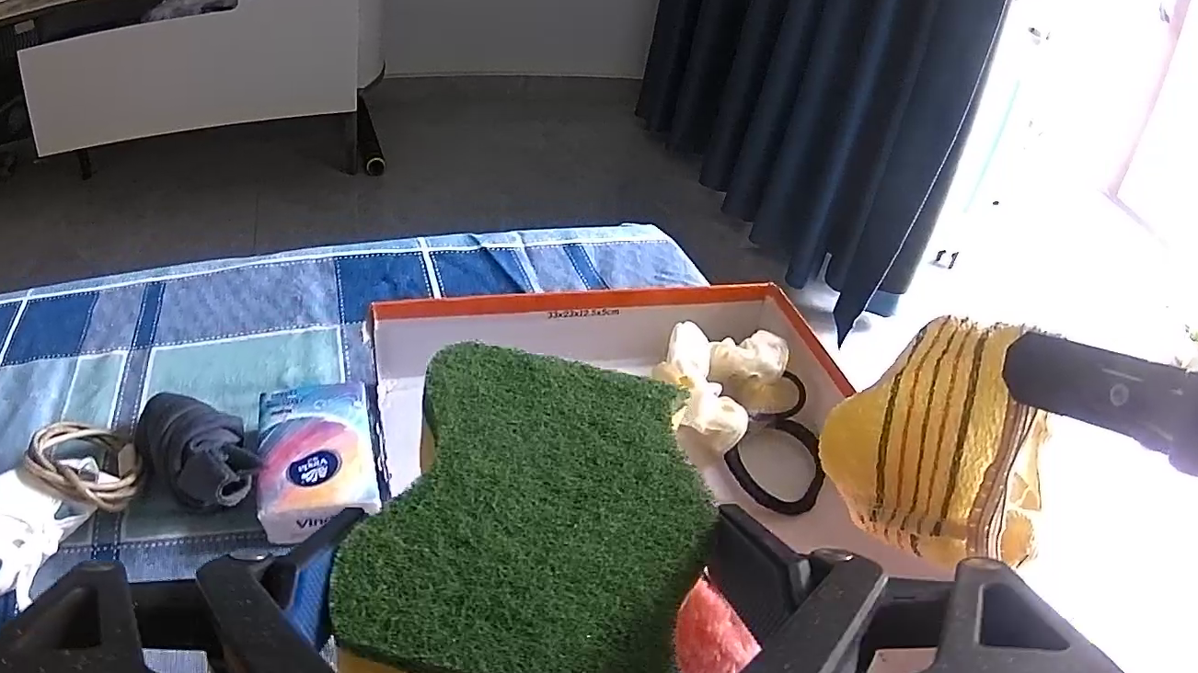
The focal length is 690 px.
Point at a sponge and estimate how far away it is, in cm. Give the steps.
Location: (535, 567)
Endpoints: (398, 498), (702, 566)
Span in pixels = √((702 − 398)² + (566 − 498)²) = 312 px
Real span ≈ 5.7 cm
Depth = focal length × real span ÷ span in pixels = 690 × 5.7 ÷ 312 = 12.6 cm
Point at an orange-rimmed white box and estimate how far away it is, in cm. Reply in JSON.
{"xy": [617, 330], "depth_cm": 36.1}
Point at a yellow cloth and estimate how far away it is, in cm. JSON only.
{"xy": [929, 459], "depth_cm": 16.9}
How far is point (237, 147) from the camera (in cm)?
131.0
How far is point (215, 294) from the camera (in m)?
0.390
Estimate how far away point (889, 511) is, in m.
0.180
